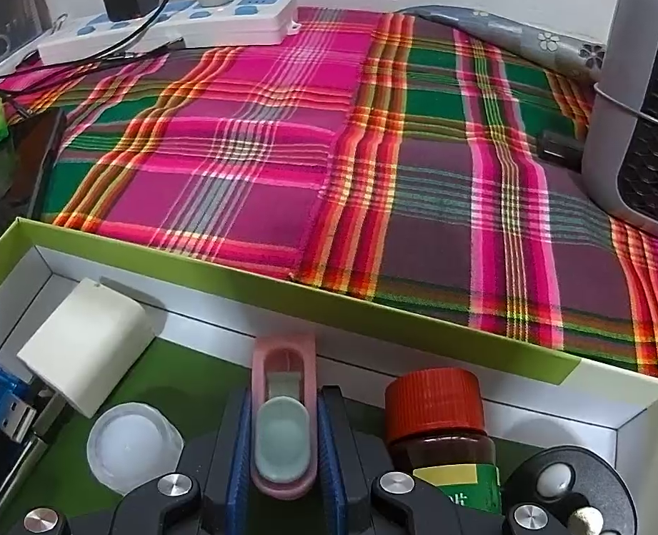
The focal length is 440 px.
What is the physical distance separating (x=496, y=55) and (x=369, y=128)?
0.172 meters

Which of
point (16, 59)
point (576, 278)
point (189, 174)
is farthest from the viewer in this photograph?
point (16, 59)

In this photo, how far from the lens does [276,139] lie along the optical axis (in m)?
0.221

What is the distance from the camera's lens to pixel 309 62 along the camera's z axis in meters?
0.293

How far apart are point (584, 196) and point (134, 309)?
0.210 m

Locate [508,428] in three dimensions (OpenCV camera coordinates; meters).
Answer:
(0.058, 0.050, 0.125)

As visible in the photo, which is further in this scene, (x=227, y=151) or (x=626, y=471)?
(x=227, y=151)

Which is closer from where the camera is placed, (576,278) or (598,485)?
(598,485)

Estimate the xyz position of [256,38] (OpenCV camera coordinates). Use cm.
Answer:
(-5.3, -18.2, 31.3)

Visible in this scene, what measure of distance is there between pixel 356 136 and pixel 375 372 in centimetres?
13.7

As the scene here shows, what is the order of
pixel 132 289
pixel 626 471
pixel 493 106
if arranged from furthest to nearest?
1. pixel 493 106
2. pixel 132 289
3. pixel 626 471

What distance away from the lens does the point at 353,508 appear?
72 millimetres

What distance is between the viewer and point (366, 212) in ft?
0.626

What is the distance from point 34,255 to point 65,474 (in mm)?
92

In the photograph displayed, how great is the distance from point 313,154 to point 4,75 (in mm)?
403

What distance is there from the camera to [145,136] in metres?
0.230

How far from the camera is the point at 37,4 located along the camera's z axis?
0.421m

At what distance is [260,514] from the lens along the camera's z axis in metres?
0.110

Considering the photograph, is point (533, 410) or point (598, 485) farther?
point (533, 410)

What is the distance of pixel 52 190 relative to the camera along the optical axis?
0.668ft

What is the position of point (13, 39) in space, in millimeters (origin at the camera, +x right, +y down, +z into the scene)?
(-396, -307, 405)

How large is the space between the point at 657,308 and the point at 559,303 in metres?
0.055

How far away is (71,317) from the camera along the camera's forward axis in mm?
127
